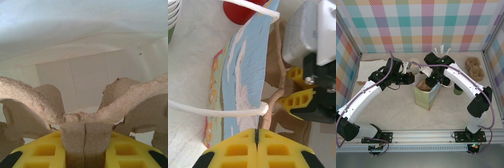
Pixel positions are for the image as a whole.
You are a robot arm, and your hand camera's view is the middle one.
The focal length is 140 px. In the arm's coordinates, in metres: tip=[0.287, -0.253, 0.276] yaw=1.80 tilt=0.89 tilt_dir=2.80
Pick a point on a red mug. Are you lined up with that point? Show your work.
Red mug: at (242, 12)
Spot straight below the gripper: (193, 126)
Error right in the picture ≈ 0.083 m
Error up in the picture ≈ 0.291 m
Picture right, in the arm's axes = (cos(yaw), sin(yaw)) = (cos(1.80), sin(1.80)) = (-0.227, 0.974)
Picture up, in the arm's axes = (-sin(yaw), cos(yaw)) = (-0.974, -0.227)
Move = error right × picture right + error up × picture up = 0.083 × (-0.227, 0.974) + 0.291 × (-0.974, -0.227) = (-0.302, 0.015) m
New position = tip + move = (0.287, -0.253) + (-0.302, 0.015) = (-0.015, -0.238) m
Distance to move = √((-0.302)² + 0.015²) = 0.302 m
Lined up (within 0.02 m)? 0.302 ≥ 0.02, so no
